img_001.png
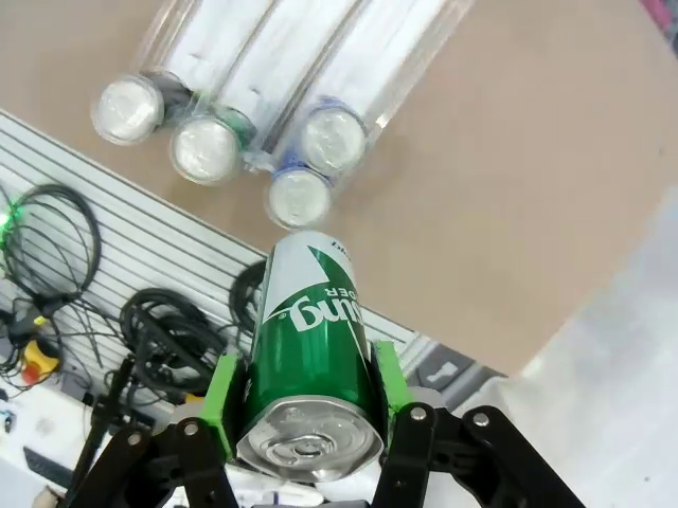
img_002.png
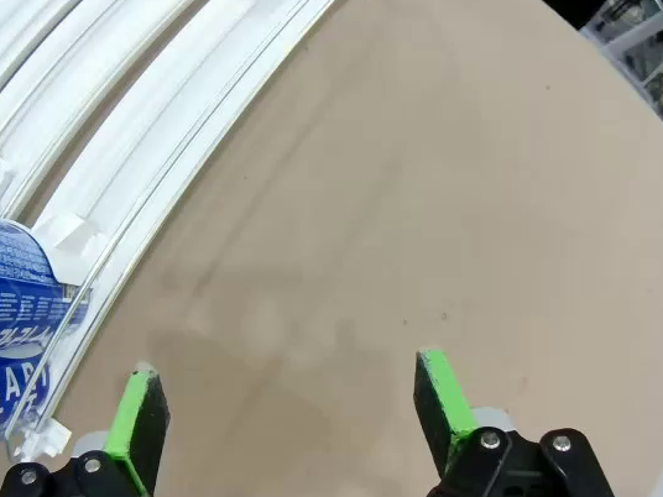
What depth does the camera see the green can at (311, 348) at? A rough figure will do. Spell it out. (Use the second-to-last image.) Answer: thirteen centimetres
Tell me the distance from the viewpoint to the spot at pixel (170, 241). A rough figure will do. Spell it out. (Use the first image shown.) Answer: sixty centimetres
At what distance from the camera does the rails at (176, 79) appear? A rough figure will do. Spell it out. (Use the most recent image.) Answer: twenty-five centimetres
